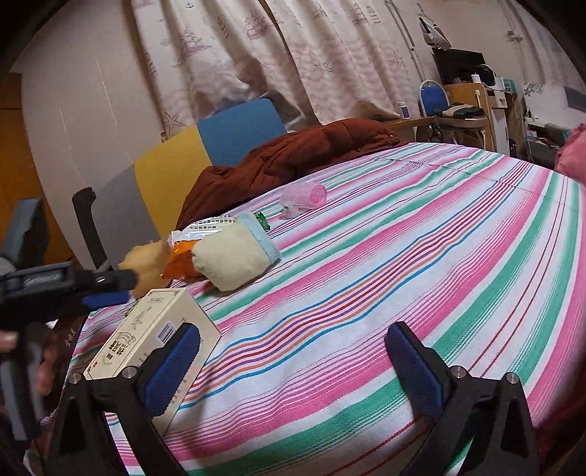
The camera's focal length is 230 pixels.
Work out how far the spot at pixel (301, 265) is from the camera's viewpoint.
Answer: Roughly 20.6cm
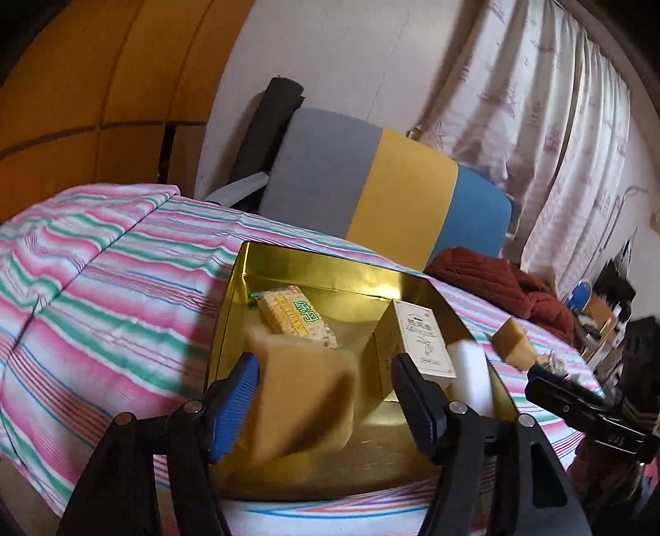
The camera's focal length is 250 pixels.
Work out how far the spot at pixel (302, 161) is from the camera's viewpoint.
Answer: Roughly 92.9cm
